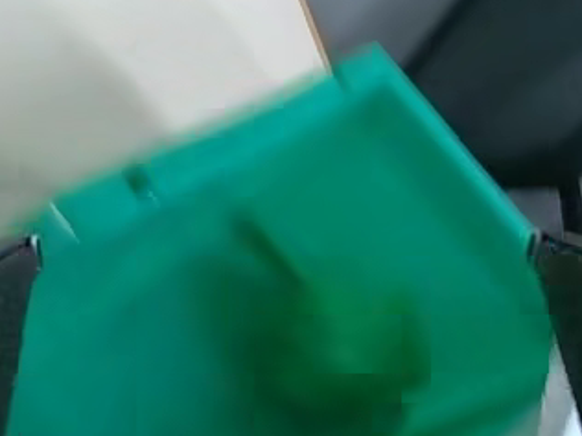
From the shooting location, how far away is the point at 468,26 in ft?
2.941

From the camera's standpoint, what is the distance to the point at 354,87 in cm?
26.8

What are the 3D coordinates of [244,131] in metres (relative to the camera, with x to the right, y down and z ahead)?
(-0.014, -0.026, 0.217)

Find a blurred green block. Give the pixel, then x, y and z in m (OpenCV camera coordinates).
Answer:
[337, 333], at (0.018, 0.047, 0.293)

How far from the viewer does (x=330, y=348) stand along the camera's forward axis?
291 mm

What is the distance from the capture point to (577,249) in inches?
3.70

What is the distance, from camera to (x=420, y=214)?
0.288 meters

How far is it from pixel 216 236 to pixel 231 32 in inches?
6.41

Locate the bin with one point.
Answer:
(402, 107)

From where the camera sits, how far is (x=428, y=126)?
277 millimetres

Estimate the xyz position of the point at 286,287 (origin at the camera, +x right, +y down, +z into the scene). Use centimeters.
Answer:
(-0.2, 3.0, 30.8)

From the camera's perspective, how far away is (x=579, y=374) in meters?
0.092

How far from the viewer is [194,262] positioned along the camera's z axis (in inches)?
11.52

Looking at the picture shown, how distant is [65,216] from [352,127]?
5.78 inches

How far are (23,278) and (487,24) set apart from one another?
885mm
